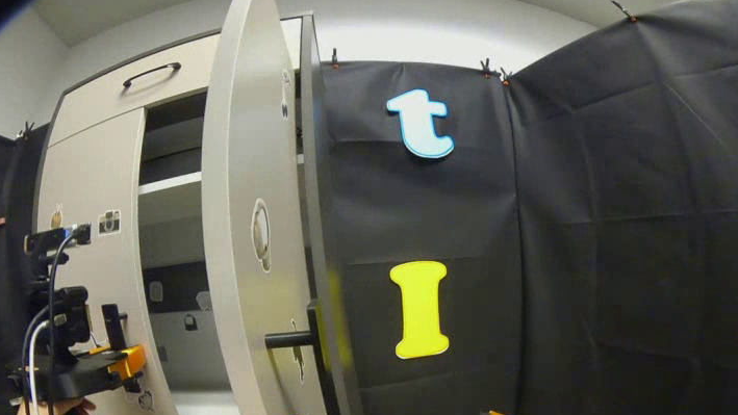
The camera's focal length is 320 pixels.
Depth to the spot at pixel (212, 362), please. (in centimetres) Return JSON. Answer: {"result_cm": 50.7}
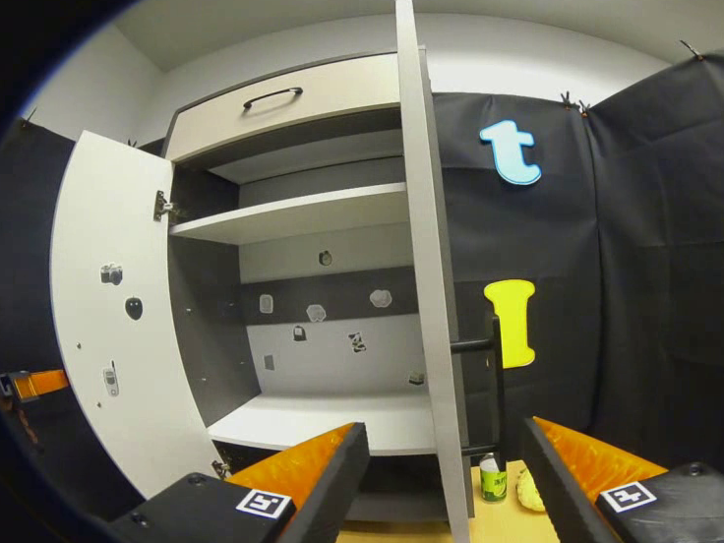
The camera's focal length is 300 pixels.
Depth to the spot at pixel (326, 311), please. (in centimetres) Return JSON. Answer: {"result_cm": 61.5}
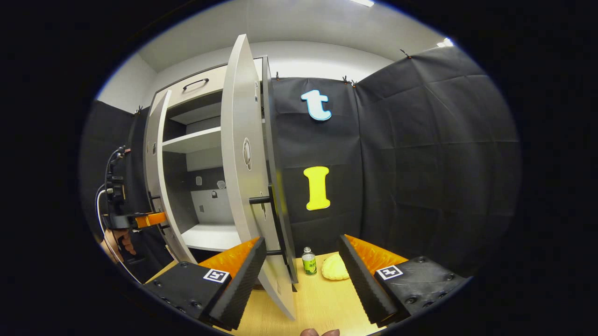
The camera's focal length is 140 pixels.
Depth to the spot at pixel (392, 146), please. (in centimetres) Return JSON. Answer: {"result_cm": 63.4}
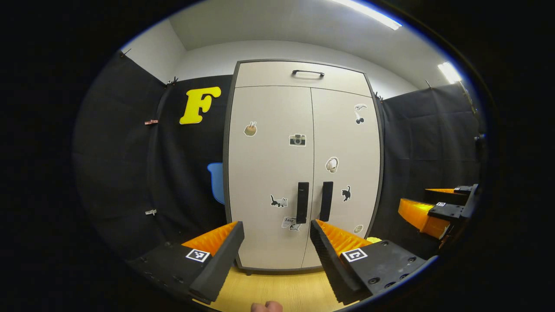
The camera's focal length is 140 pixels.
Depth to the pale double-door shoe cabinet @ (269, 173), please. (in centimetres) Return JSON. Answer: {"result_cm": 40.5}
